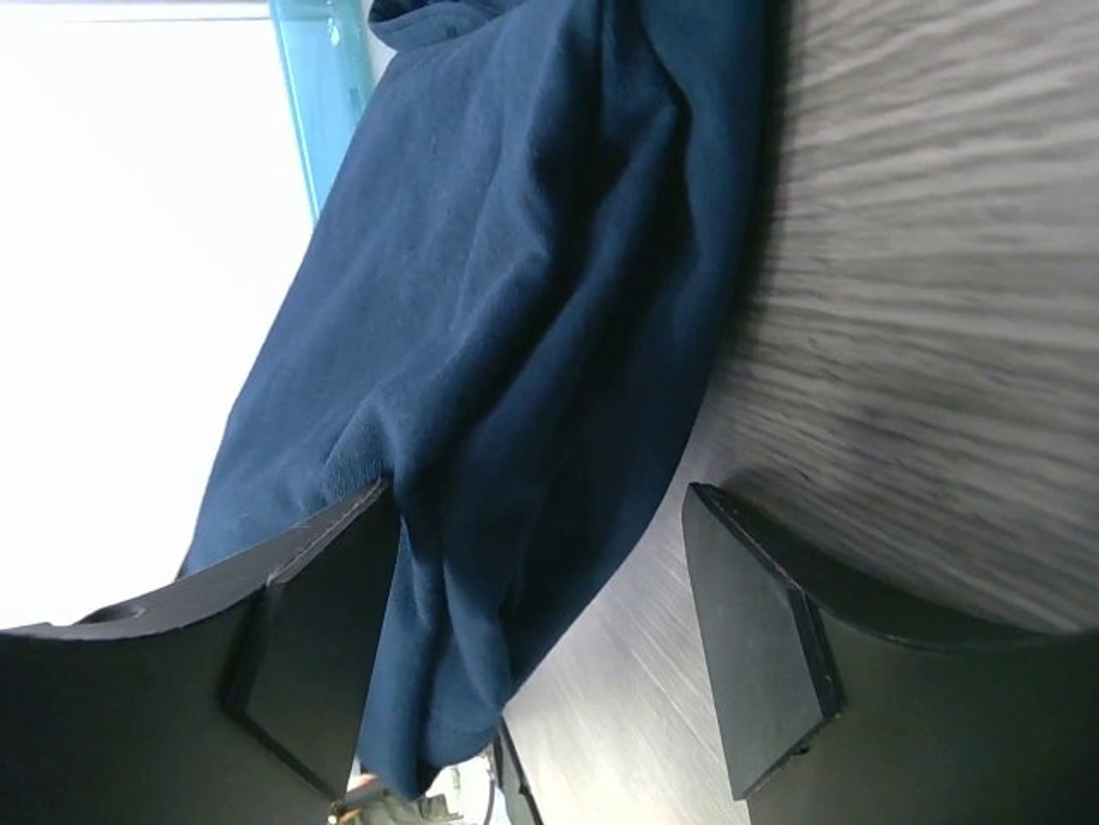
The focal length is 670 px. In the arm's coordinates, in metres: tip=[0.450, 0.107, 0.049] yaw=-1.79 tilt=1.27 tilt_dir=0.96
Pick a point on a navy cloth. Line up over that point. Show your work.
Navy cloth: pixel (493, 336)
Where the gripper would land: (683, 465)
Gap right in the picture ≈ 0.008 m, ignoring height (the point only appears left of the landing spot because of the viewpoint)
Gap up in the picture ≈ 0.042 m
Picture right, in the arm's axes = (cos(yaw), sin(yaw)) = (cos(-1.79), sin(-1.79)) = (-0.217, -0.976)
Picture up, in the arm's axes = (-sin(yaw), cos(yaw)) = (0.976, -0.217)
Move = gap right · picture right + gap up · picture up = 0.008 · (-0.217, -0.976) + 0.042 · (0.976, -0.217) = (0.039, -0.017) m
Goal = tip + move = (0.450, 0.107) + (0.039, -0.017) = (0.489, 0.090) m
Distance to move = √(0.039² + (-0.017)²) = 0.043 m
Already lined up (within 0.02 m)? 0.043 ≥ 0.02, so no
